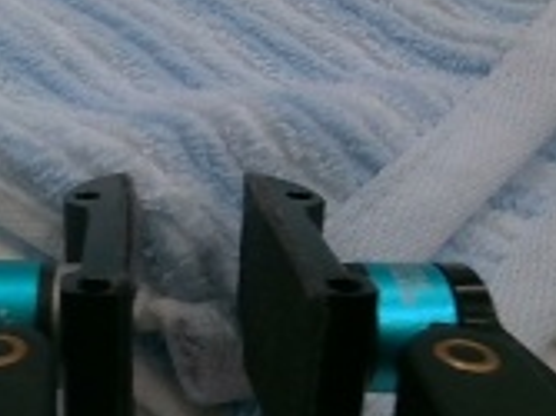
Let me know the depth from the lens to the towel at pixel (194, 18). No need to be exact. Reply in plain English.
The towel at pixel (194, 18) sits about 15 cm away.

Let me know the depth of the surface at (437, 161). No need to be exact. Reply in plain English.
The surface at (437, 161) sits about 14 cm away.

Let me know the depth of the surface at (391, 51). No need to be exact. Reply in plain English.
The surface at (391, 51) sits about 15 cm away.

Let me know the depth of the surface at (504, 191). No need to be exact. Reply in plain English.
The surface at (504, 191) sits about 14 cm away.

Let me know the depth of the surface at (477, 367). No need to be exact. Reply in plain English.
The surface at (477, 367) sits about 7 cm away.

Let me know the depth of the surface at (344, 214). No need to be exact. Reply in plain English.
The surface at (344, 214) sits about 11 cm away.

